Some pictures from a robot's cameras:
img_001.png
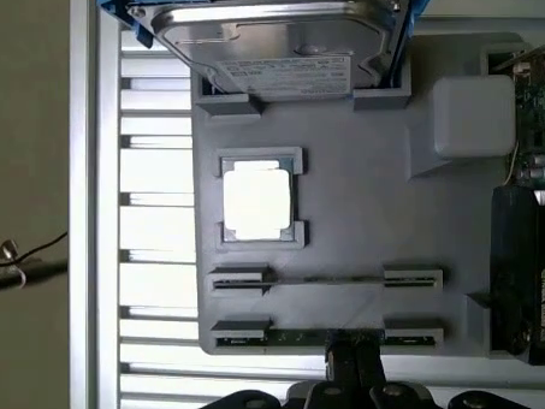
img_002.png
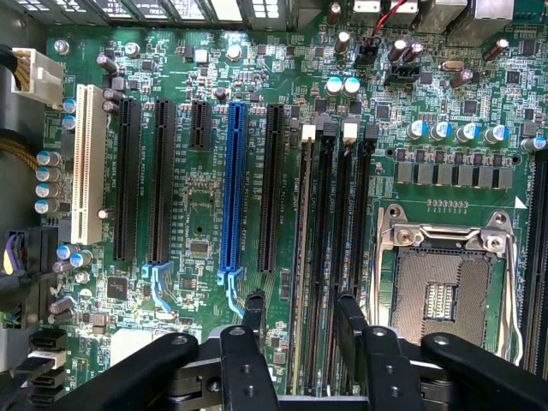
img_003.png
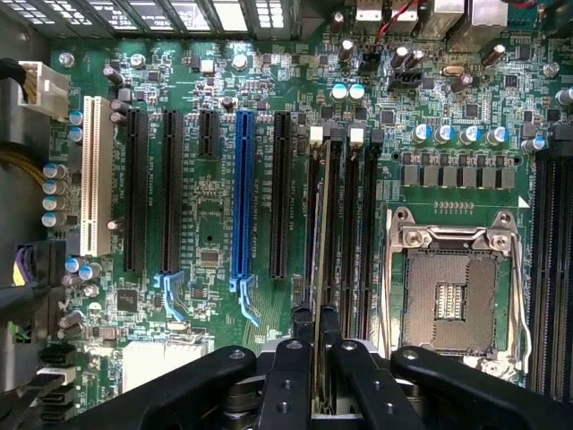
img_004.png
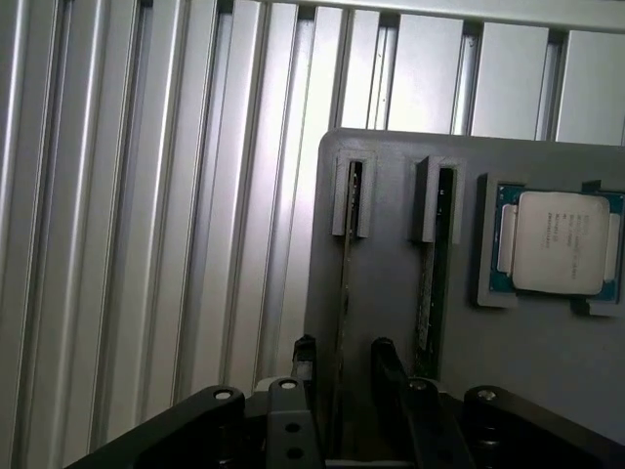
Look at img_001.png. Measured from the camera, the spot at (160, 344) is 33.5 centimetres away.
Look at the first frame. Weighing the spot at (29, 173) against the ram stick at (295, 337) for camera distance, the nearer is the ram stick at (295, 337).
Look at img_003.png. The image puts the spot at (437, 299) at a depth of 19.4 centimetres.
